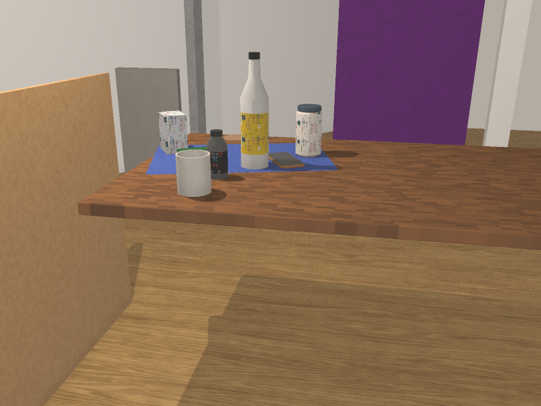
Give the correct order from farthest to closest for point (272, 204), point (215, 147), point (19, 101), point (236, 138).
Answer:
1. point (236, 138)
2. point (19, 101)
3. point (215, 147)
4. point (272, 204)

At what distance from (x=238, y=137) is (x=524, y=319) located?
1.341 meters

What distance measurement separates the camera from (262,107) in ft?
4.271

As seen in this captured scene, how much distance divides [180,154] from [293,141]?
0.590 metres

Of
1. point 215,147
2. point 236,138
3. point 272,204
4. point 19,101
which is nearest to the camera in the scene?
point 272,204

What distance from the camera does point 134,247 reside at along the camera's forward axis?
102.58 inches

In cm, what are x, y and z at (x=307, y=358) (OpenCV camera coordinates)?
(12.9, 54.4, 174.8)

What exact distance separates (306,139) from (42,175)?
0.771 meters

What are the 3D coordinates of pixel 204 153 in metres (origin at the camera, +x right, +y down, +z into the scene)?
(-0.154, -0.116, 1.170)

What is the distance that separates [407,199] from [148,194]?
23.21 inches

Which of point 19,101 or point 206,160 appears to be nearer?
point 206,160

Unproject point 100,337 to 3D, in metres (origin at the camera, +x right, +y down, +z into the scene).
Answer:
(-0.628, 0.496, 1.851)

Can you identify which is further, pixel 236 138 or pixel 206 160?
pixel 236 138

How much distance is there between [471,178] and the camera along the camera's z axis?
4.220ft

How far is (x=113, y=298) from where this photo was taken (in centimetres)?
193.1

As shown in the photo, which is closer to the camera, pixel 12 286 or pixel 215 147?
pixel 215 147

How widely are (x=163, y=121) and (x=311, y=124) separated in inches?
17.20

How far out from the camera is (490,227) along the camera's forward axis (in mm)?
978

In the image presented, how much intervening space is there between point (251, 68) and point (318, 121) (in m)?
0.268

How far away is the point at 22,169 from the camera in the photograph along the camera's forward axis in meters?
1.359

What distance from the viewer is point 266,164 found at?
136.4cm

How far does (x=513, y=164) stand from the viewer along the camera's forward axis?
1412mm

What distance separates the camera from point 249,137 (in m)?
1.324
